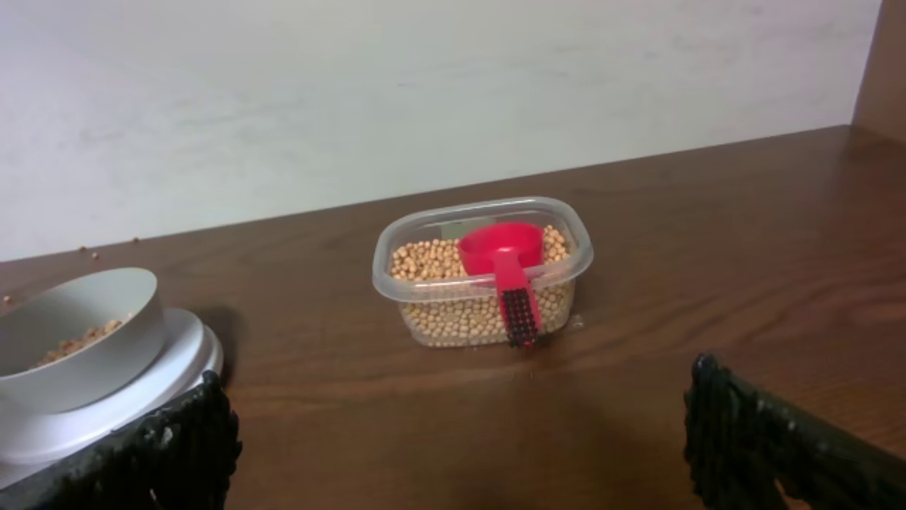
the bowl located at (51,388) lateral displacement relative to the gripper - Left: 243 mm.
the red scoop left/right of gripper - Right.
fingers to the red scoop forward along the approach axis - 240 mm.
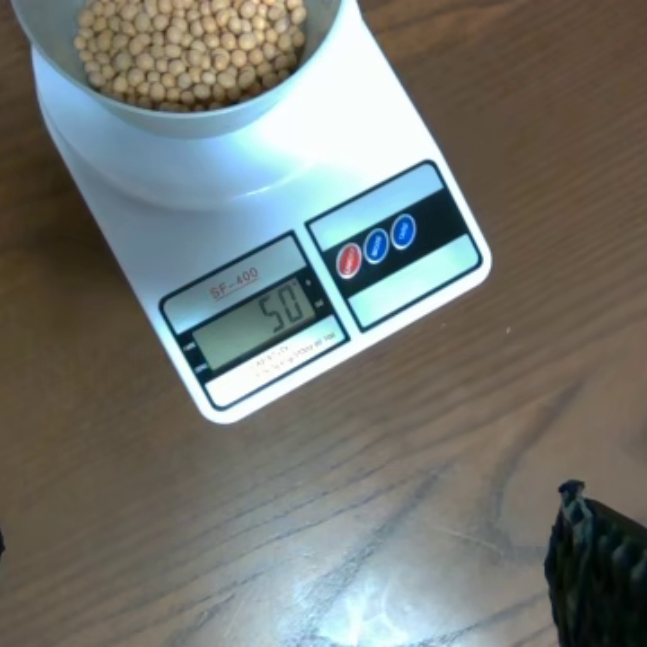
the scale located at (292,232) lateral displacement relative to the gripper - Right: 6 mm.
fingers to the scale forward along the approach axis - 179 mm.
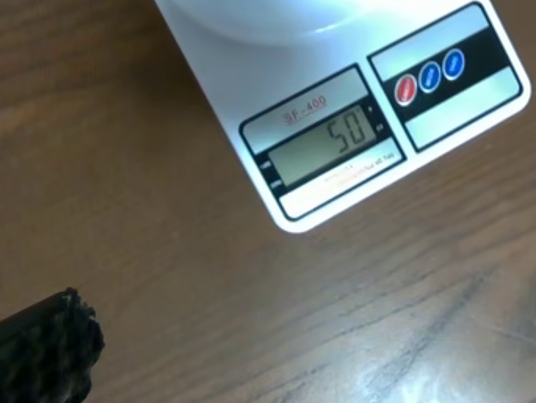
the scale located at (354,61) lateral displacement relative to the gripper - Right: 6 mm.
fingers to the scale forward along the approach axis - 179 mm.
